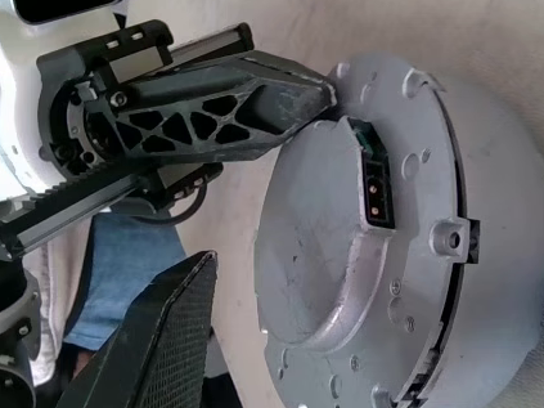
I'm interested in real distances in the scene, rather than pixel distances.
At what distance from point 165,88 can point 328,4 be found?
85 mm

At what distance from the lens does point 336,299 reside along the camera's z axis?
0.10 m

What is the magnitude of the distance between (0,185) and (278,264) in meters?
0.14

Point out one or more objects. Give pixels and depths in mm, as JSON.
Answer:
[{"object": "motor housing", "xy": [491, 259], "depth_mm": 83}]

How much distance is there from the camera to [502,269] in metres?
0.08

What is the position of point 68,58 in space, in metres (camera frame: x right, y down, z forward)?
(-0.055, -0.040, 0.143)

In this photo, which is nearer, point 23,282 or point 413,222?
point 413,222

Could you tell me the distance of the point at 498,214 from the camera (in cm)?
8.3

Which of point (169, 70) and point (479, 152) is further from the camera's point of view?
point (169, 70)

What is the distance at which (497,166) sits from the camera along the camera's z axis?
3.37 inches

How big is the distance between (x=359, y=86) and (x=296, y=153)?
22 millimetres

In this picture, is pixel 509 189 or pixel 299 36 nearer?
pixel 509 189

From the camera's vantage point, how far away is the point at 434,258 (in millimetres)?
82

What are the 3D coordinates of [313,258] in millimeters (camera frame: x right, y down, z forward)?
(9, 11, 108)

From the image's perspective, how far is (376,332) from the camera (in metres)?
0.09

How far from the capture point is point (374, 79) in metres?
0.11

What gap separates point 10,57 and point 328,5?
109mm

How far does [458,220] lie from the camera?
7.9 centimetres
